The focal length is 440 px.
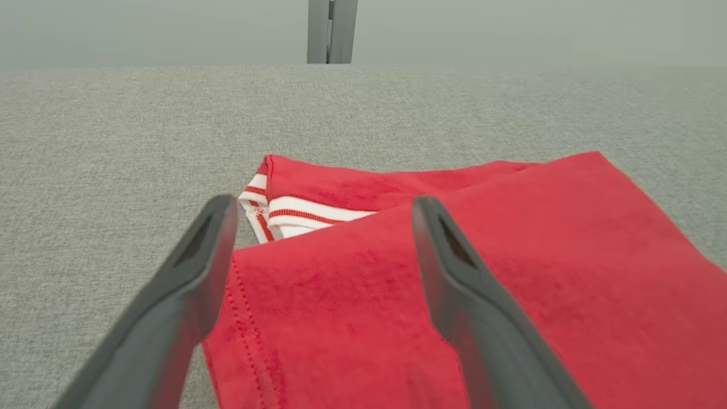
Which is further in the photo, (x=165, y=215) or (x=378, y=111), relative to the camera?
(x=378, y=111)

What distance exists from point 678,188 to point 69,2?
714 millimetres

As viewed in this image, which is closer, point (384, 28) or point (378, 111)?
point (378, 111)

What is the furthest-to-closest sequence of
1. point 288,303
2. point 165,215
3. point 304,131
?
point 304,131 > point 165,215 > point 288,303

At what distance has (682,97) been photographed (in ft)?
1.39

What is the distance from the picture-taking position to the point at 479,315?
7.6cm

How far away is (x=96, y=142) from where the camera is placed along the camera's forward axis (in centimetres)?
26.2

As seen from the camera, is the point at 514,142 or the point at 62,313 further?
the point at 514,142

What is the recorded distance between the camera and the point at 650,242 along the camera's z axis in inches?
7.65

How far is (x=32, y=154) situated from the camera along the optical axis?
0.806 ft

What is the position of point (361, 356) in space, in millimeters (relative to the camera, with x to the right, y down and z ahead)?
(-1, 50, 147)

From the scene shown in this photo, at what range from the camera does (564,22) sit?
0.78 meters

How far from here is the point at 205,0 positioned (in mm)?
596

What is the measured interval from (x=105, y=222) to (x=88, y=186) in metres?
0.04

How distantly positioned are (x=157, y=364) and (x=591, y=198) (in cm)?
19.4

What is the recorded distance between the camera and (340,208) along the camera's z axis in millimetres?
208

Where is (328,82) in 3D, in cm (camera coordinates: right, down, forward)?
(-2.9, -10.5, 36.8)

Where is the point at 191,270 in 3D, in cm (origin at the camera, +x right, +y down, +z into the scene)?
(-3.1, 1.2, 7.7)

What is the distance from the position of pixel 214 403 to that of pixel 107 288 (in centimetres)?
7.4

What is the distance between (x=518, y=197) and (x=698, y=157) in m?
0.22

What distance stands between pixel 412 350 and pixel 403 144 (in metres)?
0.17

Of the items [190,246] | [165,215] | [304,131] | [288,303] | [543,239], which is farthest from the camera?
[304,131]

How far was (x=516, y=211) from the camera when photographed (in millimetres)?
188
